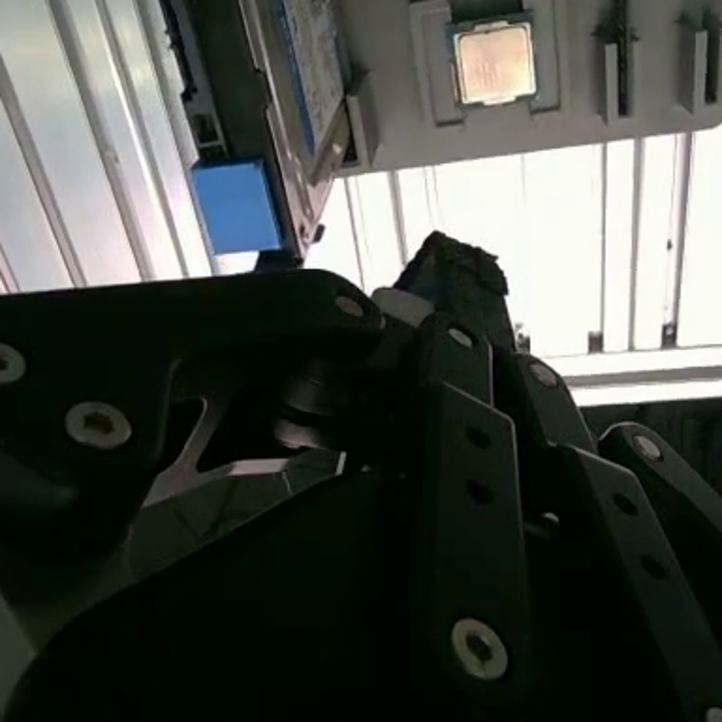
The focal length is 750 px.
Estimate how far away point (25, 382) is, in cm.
7.5
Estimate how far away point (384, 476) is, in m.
0.09
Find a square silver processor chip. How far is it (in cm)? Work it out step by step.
Pixel: (495, 51)
Endpoints: (490, 22), (499, 102)
Size in pixels = sqrt((499 - 490)^2 + (102 - 22)^2) = 81 px
Real size: about 3.3 cm
Distance from the camera = focal length * real size / size in pixels = 750 * 3.3 / 81 = 30.6 cm
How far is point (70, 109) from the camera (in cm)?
35.9
